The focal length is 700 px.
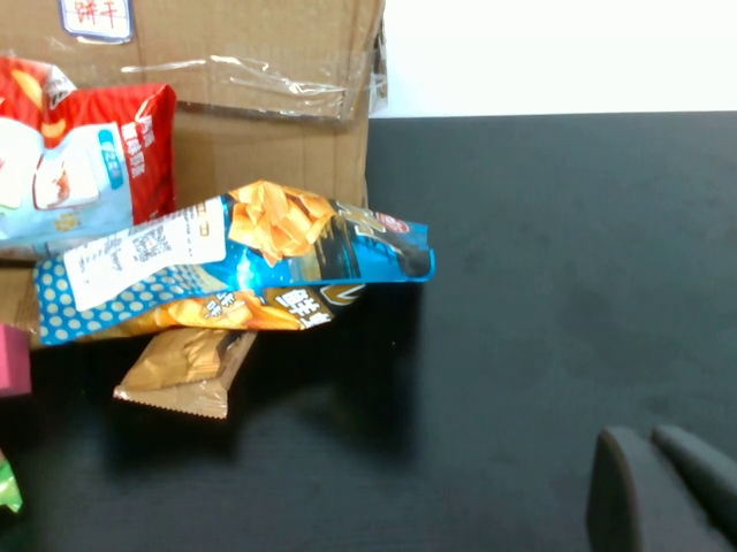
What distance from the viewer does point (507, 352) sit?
398mm

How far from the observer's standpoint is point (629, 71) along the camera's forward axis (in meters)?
0.616

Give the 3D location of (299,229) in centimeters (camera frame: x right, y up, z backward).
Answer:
(-3.5, 3.3, -36.9)

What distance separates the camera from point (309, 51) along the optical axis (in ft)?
1.219

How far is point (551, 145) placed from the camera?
22.09 inches

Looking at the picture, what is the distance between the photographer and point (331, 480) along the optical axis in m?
0.339

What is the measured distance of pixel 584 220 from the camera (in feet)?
1.603

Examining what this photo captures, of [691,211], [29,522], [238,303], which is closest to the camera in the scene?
[29,522]

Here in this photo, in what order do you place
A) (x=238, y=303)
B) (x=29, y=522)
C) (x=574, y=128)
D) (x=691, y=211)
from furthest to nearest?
(x=574, y=128) > (x=691, y=211) > (x=238, y=303) > (x=29, y=522)

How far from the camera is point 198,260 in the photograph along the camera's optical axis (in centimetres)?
36.6

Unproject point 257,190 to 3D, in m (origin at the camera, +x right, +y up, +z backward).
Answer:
(-0.059, 0.055, -0.378)

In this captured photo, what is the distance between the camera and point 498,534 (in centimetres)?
31.9

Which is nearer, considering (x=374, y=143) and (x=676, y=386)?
(x=676, y=386)

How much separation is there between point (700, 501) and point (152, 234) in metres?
0.321

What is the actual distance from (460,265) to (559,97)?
259 millimetres

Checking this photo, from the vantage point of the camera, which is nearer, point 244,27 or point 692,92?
point 244,27

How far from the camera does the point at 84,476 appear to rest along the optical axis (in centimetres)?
34.1

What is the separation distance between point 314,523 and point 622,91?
0.483 metres

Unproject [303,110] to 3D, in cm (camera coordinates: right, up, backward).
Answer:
(-3.5, 10.2, -39.4)

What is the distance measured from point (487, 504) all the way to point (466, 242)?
0.640ft

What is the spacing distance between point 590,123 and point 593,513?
0.522m

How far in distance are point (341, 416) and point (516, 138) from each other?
30.9 centimetres

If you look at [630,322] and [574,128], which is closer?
[630,322]
